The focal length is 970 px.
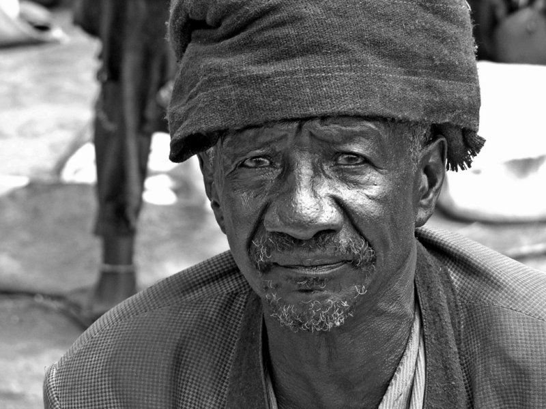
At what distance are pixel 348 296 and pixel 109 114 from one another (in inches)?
85.4

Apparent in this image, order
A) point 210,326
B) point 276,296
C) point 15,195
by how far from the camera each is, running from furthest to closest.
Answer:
1. point 15,195
2. point 210,326
3. point 276,296

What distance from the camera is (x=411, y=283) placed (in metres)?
1.89

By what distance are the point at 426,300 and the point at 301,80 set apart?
1.78ft

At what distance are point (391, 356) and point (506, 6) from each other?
476 cm

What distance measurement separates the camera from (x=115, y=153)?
370 centimetres

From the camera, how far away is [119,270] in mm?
3896

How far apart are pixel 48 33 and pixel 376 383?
668 cm

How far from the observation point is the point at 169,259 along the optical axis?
14.5ft

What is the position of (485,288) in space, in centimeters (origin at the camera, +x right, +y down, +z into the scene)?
(42, 17, 193)

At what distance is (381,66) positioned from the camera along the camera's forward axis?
5.38 feet

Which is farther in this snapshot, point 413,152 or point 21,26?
point 21,26

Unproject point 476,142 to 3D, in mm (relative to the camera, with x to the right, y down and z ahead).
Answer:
(395, -120, 1885)

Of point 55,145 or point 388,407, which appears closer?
point 388,407

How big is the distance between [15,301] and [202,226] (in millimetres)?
1006

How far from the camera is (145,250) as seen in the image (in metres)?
4.51

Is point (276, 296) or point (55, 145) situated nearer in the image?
point (276, 296)

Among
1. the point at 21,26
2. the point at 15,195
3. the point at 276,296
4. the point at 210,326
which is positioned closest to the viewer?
the point at 276,296

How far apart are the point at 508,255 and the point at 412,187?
8.37 ft

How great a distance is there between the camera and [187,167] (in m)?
5.05

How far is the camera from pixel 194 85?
1746mm

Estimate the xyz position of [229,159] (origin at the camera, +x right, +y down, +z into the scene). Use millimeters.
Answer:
(-79, -82, 1766)

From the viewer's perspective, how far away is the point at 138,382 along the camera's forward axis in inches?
77.6
